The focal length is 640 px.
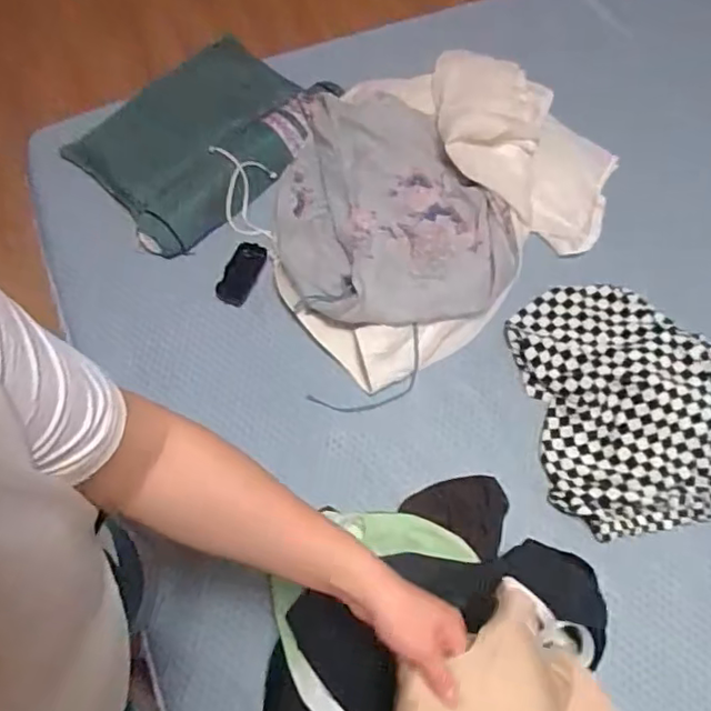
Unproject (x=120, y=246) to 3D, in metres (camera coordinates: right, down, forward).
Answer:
(-0.393, -0.183, 1.066)

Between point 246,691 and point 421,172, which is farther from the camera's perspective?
point 421,172

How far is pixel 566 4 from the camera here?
140.8cm

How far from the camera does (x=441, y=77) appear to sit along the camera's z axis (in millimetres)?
1079

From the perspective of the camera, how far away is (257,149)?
1.108 meters

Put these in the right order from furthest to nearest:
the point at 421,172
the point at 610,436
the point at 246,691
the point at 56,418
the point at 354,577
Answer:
the point at 421,172
the point at 610,436
the point at 246,691
the point at 354,577
the point at 56,418

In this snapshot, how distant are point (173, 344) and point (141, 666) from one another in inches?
18.41

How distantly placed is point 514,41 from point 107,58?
0.931 m

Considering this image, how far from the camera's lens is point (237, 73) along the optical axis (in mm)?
1150

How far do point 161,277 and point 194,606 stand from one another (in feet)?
1.734

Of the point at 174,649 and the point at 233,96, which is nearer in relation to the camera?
the point at 174,649

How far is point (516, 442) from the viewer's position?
949mm

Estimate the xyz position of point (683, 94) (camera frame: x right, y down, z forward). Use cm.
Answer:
(72.6, -57.6, 141.6)

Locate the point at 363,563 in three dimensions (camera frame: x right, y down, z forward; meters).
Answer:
(0.006, 0.160, 0.489)

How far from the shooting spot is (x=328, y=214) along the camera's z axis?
3.346 feet

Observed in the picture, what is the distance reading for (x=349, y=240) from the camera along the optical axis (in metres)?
0.985

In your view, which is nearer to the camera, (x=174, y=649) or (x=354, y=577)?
(x=354, y=577)

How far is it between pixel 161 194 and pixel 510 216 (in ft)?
1.915

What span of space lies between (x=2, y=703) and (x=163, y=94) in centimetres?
108.2

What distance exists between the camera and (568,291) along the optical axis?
105.1cm

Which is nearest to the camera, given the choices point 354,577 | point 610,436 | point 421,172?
point 354,577

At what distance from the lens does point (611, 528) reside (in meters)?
0.886

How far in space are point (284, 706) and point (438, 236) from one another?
702mm
